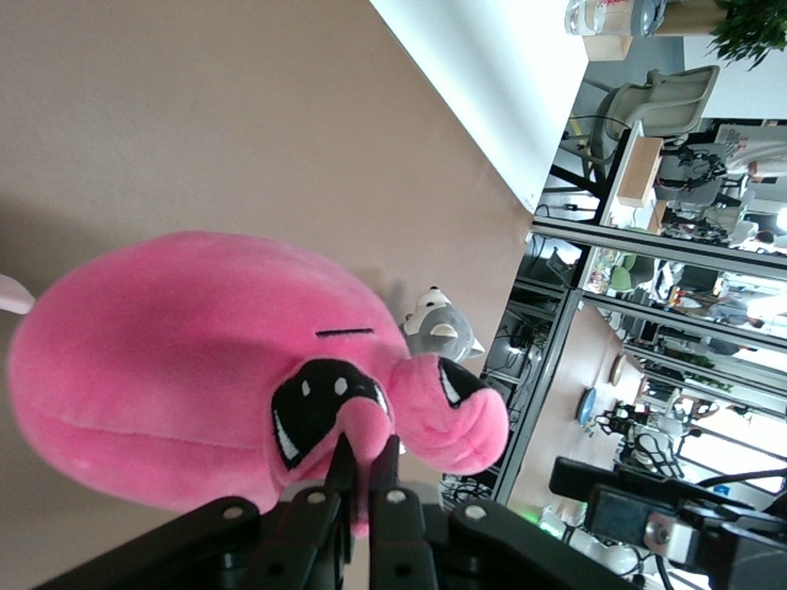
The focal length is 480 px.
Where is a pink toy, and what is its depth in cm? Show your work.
Location: (198, 368)
Edges: (9, 368), (471, 375)
Apparent size = √((471 − 9)² + (375 − 368)²) = 462 px
Physical size ≈ 18.8 cm
Distance from the camera = focal length × physical size ÷ apparent size = 480 × 18.8 ÷ 462 = 19.5 cm
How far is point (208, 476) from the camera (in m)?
0.18
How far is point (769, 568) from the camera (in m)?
0.24
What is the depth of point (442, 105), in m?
0.78
